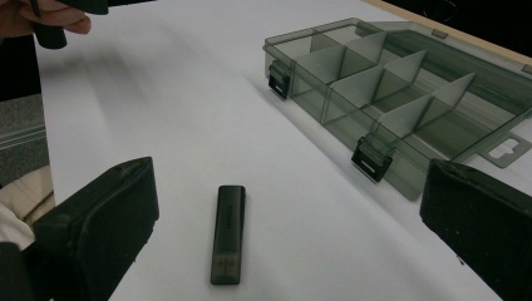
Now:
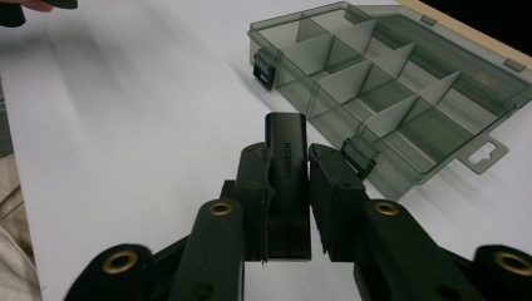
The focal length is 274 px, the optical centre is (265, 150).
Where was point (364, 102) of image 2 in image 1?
[378, 108]
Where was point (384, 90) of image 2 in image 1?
[398, 94]
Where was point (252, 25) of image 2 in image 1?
[267, 40]
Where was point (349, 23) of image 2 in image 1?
[360, 37]
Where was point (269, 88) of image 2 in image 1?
[284, 97]
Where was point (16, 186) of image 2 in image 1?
[48, 193]
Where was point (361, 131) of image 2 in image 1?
[376, 128]
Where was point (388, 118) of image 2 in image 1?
[403, 118]
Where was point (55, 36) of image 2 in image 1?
[90, 60]
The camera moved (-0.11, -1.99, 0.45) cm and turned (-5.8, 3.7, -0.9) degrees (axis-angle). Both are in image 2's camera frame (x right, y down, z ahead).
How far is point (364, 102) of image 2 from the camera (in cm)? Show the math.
In image 1: (378, 108)
Lens distortion: small
Corrected for the turn = (378, 108) rotated by (5.8, -3.7, 0.9) degrees = (361, 82)
Disparity in y = 82 - 102 = -20 px
Pixels from centre = 82 - 150 = -68 px
Depth = (focal length * move down - pixels from centre * move ahead) / disparity = (274 * (-1.99) - (-68) * 0.45) / (-20) = (-545.26 - (-30.6)) / (-20) = -514.66 / (-20) = 25.7 cm
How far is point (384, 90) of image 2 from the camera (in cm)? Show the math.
In image 1: (398, 94)
Lens distortion: small
Corrected for the turn = (398, 94) rotated by (5.8, -3.7, 0.9) degrees = (381, 68)
Disparity in y = 68 - 90 = -22 px
Pixels from centre = 68 - 150 = -82 px
Depth = (focal length * move down - pixels from centre * move ahead) / disparity = (274 * (-1.99) - (-82) * 0.45) / (-22) = (-545.26 - (-36.9)) / (-22) = -508.36 / (-22) = 23.1 cm
